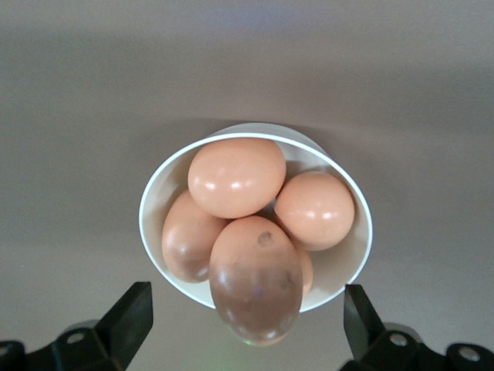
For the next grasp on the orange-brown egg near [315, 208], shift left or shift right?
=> Right.
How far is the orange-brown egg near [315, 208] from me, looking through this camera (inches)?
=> 6 inches.
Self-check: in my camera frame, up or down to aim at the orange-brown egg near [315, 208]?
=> Up.
